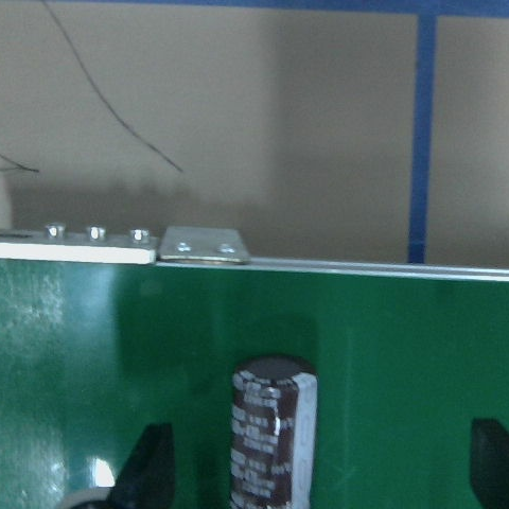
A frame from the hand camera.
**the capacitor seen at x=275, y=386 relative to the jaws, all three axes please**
0.6 inches to the left, 0.4 inches up, 0.7 inches forward.

